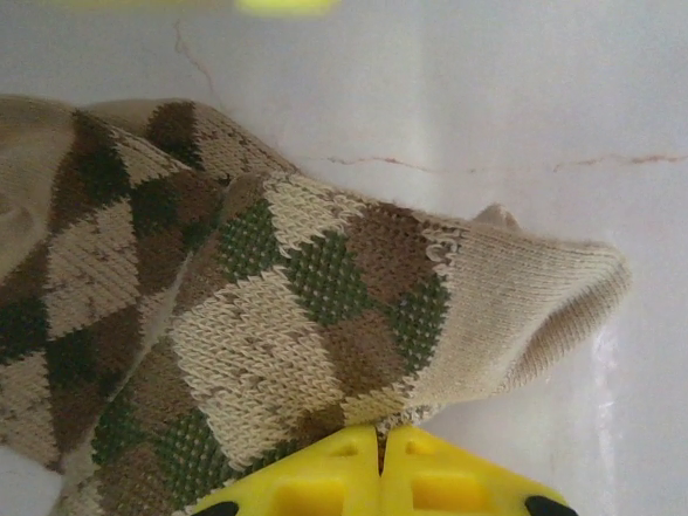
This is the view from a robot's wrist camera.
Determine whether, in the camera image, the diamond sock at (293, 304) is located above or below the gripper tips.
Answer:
Above
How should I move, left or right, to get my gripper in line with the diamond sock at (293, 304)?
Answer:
Left
